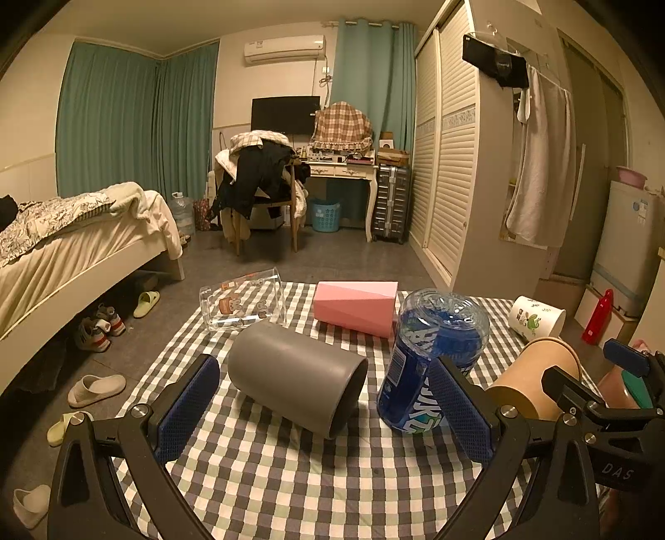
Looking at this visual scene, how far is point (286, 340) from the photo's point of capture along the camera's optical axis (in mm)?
194

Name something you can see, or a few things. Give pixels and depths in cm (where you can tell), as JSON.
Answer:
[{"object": "clear glass", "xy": [243, 305]}, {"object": "grey cup", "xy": [297, 376], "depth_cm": 16.8}, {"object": "brown cup", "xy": [534, 384]}, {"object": "blue plastic cup", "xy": [430, 357]}, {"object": "checked cloth", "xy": [316, 478], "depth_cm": 14.7}, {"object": "pink faceted cup", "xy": [355, 308], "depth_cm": 29.0}]

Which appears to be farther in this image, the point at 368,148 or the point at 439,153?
the point at 368,148

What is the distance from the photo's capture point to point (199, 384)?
0.275 feet

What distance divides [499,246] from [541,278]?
454 mm

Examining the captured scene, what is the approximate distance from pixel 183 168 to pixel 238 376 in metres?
3.438

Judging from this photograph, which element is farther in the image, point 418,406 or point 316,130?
point 316,130

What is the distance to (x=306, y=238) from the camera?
234.3cm

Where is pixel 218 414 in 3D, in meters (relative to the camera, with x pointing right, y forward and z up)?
(-0.092, 0.191, -0.115)

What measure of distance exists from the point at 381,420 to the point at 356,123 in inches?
102.70

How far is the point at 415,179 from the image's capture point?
2206mm

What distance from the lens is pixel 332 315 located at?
11.95 inches

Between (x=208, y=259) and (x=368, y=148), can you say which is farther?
(x=368, y=148)

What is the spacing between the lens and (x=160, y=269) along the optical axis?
146.2 centimetres

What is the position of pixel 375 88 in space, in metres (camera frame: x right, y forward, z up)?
(0.540, 2.025, 2.017)

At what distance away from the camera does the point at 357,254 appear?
2.044 metres

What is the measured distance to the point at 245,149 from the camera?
1386 millimetres

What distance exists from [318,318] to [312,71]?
9.423 ft
